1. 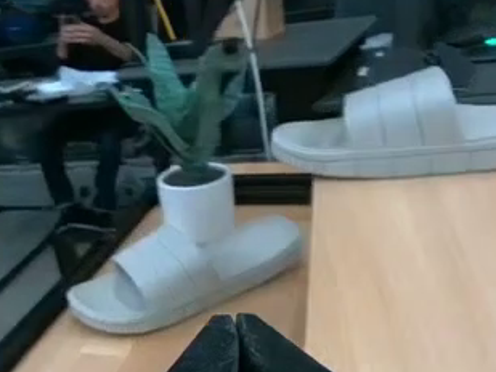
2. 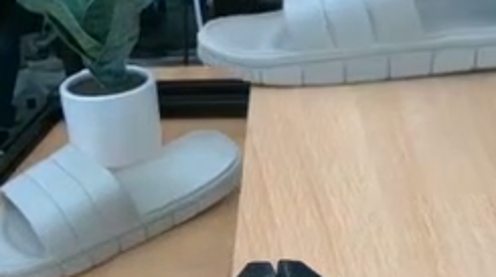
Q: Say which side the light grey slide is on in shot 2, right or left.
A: Right.
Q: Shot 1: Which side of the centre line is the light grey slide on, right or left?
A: Right.
